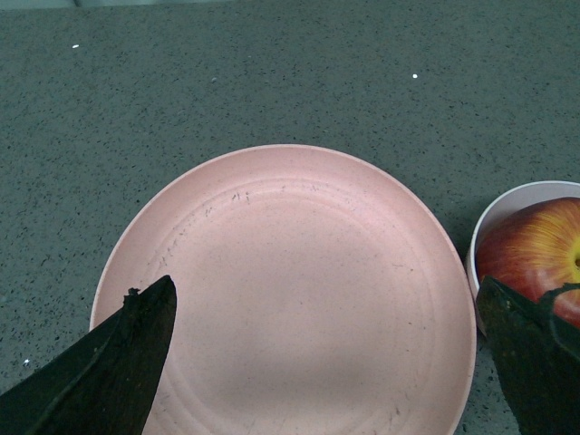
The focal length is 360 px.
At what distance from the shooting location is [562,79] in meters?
0.325

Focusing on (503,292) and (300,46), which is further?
(300,46)

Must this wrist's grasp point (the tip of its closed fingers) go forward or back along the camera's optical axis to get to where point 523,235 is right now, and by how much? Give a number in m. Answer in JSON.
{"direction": "forward", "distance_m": 0.081}

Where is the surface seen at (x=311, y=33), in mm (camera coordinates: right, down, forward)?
(23, -193, 365)

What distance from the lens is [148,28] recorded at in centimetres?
37.9

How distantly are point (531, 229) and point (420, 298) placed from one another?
0.073m

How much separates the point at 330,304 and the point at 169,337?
5.93 inches

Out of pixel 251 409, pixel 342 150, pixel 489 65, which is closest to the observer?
pixel 251 409

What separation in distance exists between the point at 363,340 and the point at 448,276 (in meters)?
0.064

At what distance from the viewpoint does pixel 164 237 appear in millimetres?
247

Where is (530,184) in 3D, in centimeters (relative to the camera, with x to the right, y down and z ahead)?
(15.0, -2.4, 22.3)

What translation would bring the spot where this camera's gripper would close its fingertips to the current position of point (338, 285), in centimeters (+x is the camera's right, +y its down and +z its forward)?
(2.2, 2.3, 13.5)

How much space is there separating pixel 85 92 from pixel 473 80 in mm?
361

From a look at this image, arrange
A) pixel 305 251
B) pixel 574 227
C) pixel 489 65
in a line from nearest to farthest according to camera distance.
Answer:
pixel 574 227, pixel 305 251, pixel 489 65

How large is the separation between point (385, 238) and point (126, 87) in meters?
0.276

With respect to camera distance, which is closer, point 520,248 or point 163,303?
point 163,303

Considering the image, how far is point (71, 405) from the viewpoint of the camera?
0.059 meters

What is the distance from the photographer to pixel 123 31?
1.245 ft

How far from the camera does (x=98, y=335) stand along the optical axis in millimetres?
74

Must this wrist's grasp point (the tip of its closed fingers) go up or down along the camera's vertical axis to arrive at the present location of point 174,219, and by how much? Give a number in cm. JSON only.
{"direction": "up", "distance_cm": 2.1}

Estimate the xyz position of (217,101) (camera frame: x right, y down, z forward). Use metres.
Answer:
(-0.064, -0.109, 0.325)

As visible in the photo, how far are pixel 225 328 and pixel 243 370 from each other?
2.8 centimetres

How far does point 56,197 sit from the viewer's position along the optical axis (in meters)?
0.285

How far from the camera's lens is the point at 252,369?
217mm

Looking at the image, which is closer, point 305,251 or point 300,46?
point 305,251

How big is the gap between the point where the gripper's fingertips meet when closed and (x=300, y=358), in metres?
0.133

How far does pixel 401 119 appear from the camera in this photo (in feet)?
1.014
